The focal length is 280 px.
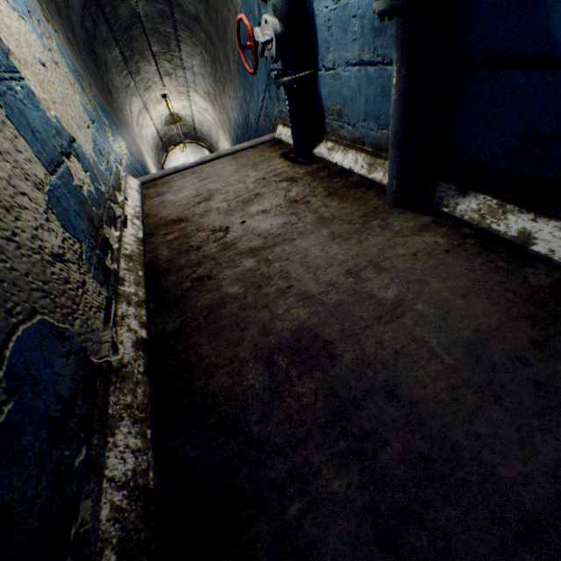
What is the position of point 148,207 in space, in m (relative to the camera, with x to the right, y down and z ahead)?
(-1.12, -0.62, 2.38)

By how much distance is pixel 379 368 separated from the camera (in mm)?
896

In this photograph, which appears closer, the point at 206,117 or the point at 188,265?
the point at 188,265

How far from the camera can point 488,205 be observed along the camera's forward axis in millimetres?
1244

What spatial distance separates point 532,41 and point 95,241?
6.07 feet

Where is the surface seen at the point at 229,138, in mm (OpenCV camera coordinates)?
(-1051, -2920, 5750)

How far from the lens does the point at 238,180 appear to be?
2432mm

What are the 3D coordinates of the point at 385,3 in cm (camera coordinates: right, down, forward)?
(39, -103, 104)

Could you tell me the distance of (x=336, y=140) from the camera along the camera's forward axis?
2.18 meters

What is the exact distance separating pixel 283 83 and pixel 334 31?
48 cm

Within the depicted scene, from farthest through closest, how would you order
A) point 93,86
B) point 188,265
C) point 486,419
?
1. point 93,86
2. point 188,265
3. point 486,419

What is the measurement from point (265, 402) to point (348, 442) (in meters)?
0.27

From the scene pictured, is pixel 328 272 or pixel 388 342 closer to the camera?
pixel 388 342

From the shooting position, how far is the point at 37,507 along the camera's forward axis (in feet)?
1.70

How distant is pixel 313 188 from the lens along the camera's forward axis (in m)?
2.00

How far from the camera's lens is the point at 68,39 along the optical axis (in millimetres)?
2895

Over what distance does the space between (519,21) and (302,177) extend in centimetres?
140

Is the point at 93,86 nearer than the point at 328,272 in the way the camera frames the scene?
No

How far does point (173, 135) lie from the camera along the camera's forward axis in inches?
272

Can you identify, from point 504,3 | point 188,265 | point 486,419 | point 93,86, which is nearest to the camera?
point 486,419

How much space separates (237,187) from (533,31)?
1.83m

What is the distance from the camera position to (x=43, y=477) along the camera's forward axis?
1.82 feet

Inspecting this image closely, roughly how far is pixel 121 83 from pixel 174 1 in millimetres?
1486
